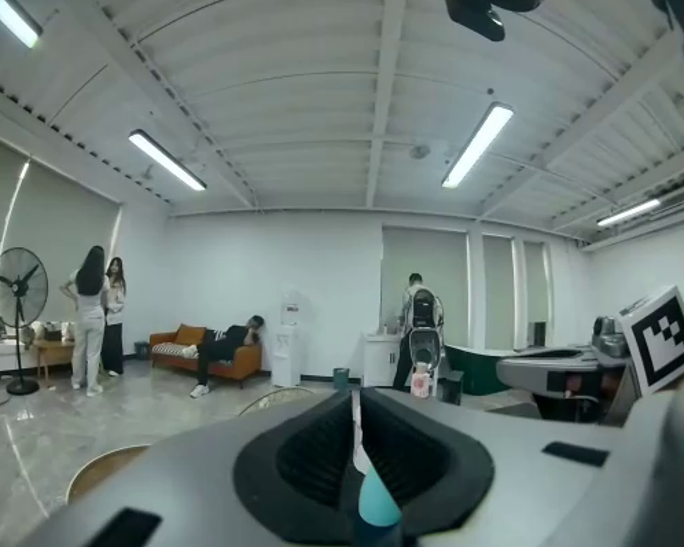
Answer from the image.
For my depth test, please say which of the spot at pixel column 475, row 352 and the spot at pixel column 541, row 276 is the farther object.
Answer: spot at pixel column 541, row 276
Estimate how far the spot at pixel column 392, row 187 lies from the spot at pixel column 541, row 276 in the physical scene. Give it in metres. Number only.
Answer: 3.25
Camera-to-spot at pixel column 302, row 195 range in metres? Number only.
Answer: 3.05
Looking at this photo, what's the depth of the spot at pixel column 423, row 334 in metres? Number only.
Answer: 1.96
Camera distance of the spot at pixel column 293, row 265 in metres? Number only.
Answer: 3.07
